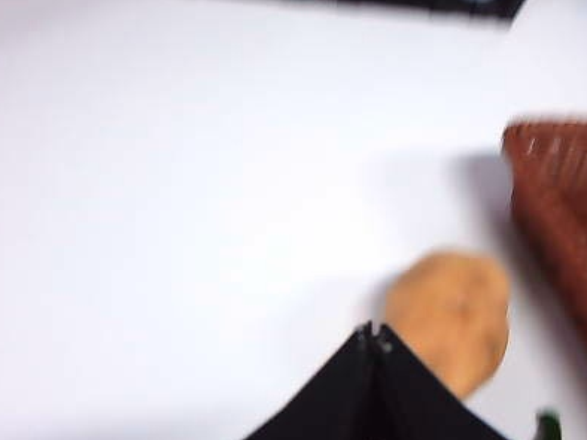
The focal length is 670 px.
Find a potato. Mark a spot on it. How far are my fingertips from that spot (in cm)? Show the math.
Where the fingertips would meet: at (373, 348), depth ≈ 13.3 cm
Potato: at (449, 316), depth ≈ 33.4 cm
Ahead = object depth - fingertip depth = 33.4 - 13.3 = 20.1 cm
Right of the fingertips ≈ 3.7 cm
Down from the fingertips ≈ 2.5 cm
Distance = √(ahead² + right² + down²) = √(20.1² + 3.7² + 2.5²) = 20.6 cm
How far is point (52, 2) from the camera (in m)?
0.455
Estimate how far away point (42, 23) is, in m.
0.440
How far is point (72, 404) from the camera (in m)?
0.302
